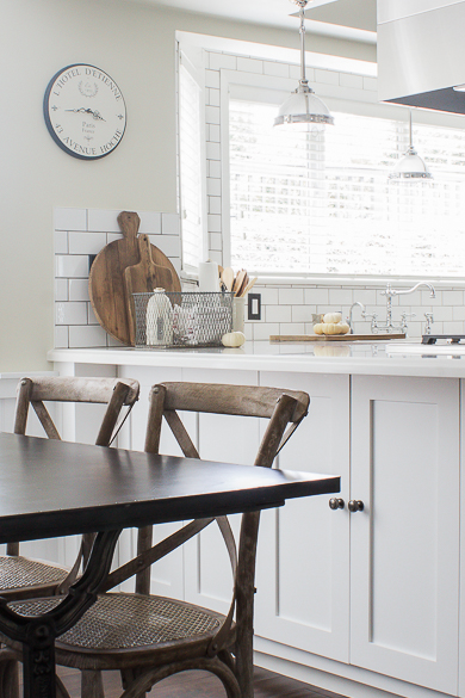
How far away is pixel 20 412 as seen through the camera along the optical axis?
268cm

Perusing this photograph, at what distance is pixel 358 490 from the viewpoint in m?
2.96

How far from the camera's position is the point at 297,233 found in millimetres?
5369

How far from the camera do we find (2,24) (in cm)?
387

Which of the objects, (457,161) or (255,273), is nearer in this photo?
(255,273)

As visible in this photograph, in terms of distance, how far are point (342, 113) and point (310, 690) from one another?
337 cm

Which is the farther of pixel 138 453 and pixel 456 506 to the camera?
pixel 456 506

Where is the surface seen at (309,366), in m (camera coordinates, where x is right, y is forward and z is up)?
(0.21, 2.96, -0.05)

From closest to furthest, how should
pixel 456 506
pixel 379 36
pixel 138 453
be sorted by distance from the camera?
pixel 138 453 → pixel 456 506 → pixel 379 36

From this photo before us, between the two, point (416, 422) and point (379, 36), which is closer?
point (416, 422)

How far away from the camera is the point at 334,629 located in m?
3.04

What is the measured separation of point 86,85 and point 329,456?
6.06 ft

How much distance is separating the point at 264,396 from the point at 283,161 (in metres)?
3.33

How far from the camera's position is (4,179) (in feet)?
12.7

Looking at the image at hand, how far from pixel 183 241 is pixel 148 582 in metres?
2.48

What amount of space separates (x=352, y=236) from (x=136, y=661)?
13.2ft

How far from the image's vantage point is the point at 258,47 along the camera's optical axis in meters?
4.65

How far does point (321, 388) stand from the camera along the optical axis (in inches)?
121

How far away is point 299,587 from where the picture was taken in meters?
3.15

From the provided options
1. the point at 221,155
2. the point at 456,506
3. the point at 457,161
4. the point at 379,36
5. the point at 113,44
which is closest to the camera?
the point at 456,506

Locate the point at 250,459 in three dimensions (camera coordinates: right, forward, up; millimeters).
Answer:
(56, 3255, -338)

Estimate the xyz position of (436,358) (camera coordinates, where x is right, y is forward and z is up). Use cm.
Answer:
(51, 268, -2)

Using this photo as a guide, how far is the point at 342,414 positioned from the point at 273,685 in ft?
2.74
